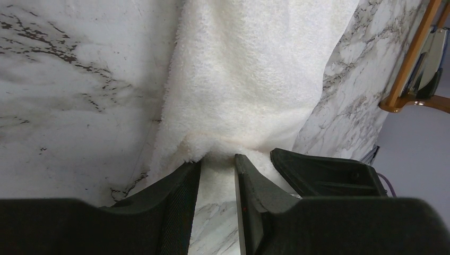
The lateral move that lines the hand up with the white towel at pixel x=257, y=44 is 0.025 metres to the right.
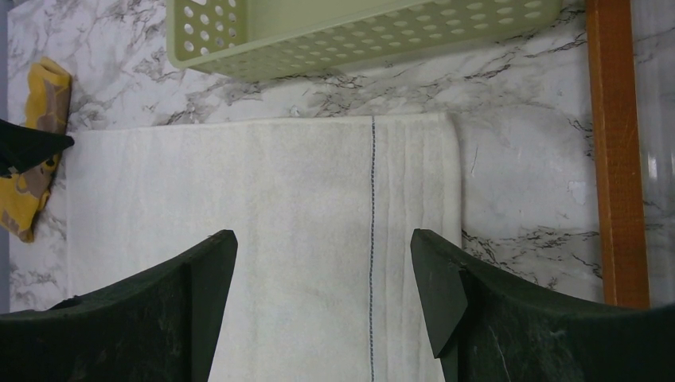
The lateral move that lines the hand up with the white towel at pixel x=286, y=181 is 0.042 metres to the left.
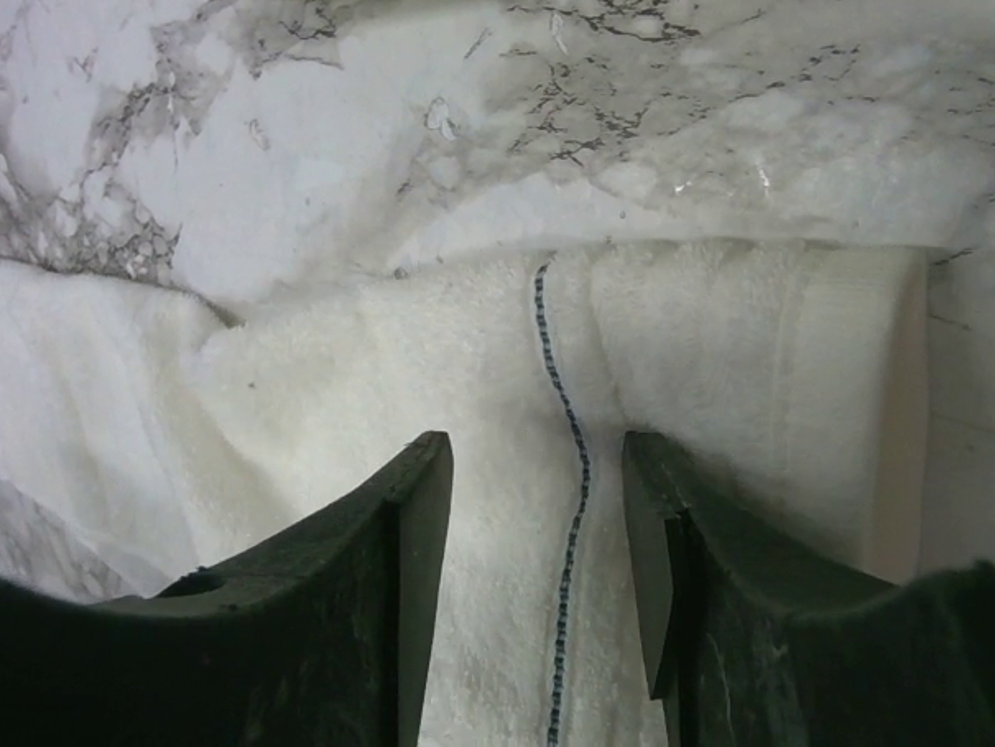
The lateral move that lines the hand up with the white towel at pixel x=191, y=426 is 0.127 metres to the left.
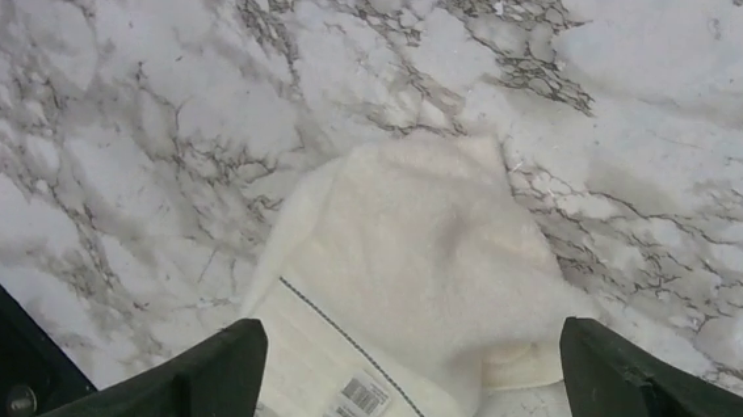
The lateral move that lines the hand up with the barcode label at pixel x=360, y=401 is 0.042 metres to the left.
